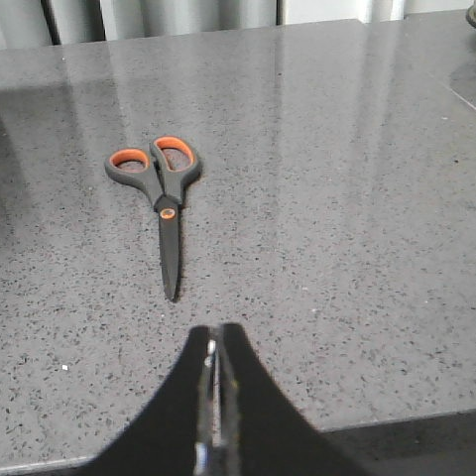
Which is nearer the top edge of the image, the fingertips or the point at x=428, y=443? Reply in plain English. The fingertips are closer to the top edge than the point at x=428, y=443.
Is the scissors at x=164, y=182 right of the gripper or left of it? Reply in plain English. From the hand's current position, the scissors at x=164, y=182 is to the left.
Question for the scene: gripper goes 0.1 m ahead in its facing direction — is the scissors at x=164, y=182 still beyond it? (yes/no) Yes.
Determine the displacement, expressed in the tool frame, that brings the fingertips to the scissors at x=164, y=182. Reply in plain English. Using the gripper's own axes, the move from the fingertips to the scissors at x=164, y=182 is 0.039 m left, 0.031 m down and 0.276 m forward.
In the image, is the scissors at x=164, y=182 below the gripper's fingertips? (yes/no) No.
